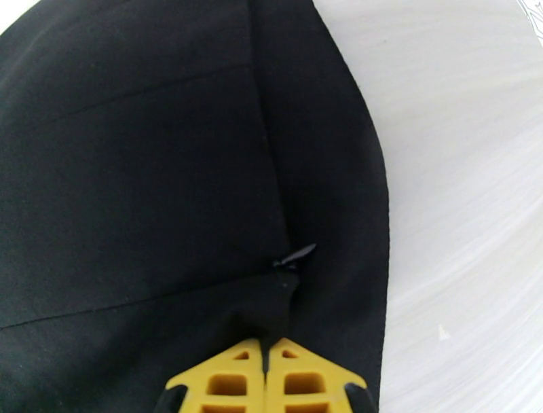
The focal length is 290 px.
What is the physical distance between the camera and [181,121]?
0.10m

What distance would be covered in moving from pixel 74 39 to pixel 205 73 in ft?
0.28

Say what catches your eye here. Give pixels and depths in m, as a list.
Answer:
- black T-shirt [136,169]: 0.103 m

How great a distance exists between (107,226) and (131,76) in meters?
0.06

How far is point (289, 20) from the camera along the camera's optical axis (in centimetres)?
10.1

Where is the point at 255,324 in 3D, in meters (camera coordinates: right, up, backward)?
(-0.005, -0.044, -0.103)

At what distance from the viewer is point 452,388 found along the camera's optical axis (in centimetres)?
11.4

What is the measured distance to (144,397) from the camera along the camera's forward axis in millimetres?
107

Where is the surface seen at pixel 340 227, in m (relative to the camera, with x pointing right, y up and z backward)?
(0.027, -0.007, -0.104)

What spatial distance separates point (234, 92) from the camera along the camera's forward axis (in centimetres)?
10.3

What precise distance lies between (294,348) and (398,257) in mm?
59

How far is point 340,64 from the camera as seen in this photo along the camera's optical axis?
0.335ft

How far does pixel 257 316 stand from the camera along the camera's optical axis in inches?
4.06

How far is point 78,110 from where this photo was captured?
101 millimetres

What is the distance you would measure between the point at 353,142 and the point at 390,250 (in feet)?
0.15
